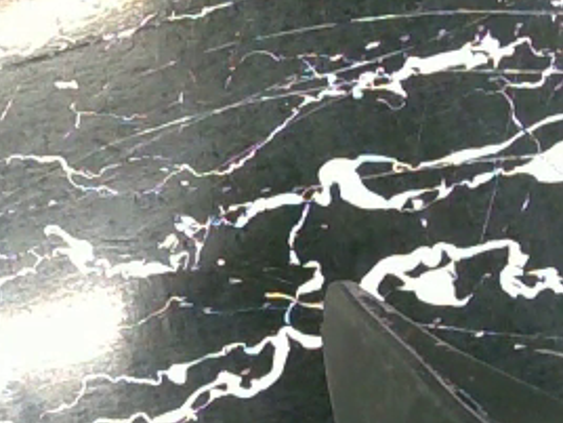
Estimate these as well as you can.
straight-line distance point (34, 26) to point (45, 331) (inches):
4.5
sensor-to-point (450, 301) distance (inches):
12.0
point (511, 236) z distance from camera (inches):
12.2
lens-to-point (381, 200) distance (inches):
12.0
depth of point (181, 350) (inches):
11.7
